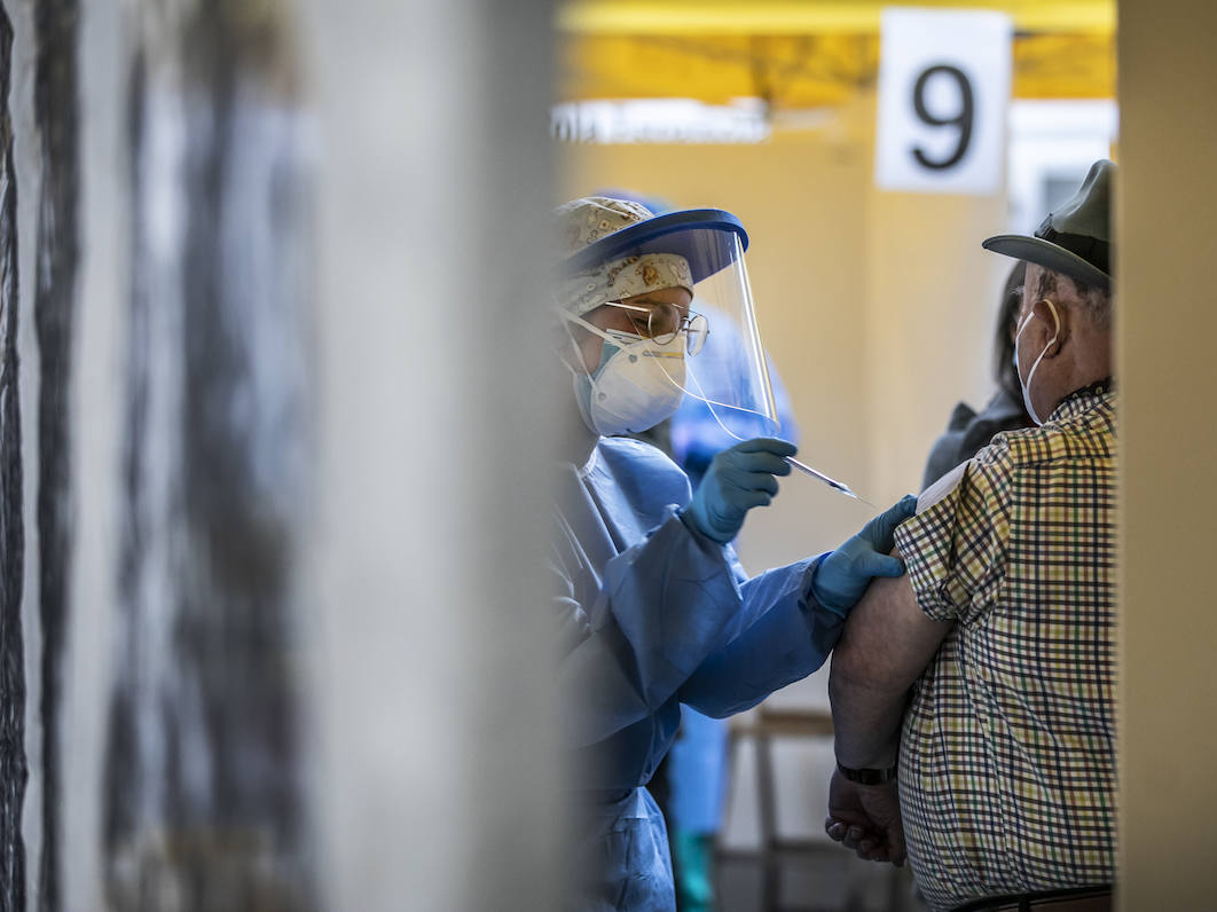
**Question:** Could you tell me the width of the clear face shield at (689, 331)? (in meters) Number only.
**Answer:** 0.26

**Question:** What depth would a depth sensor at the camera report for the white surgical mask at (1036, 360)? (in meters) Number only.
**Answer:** 2.11

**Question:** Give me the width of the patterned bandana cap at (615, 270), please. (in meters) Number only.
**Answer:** 0.17

